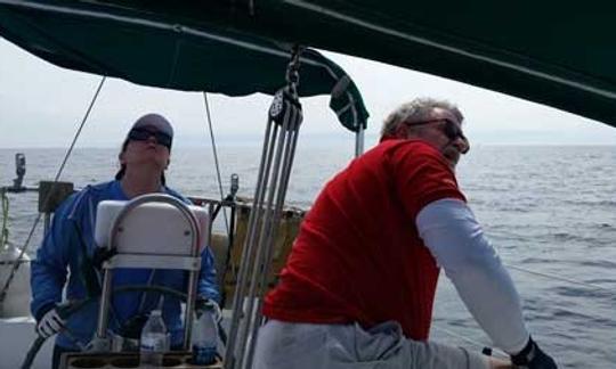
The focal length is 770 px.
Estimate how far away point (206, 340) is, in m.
2.165
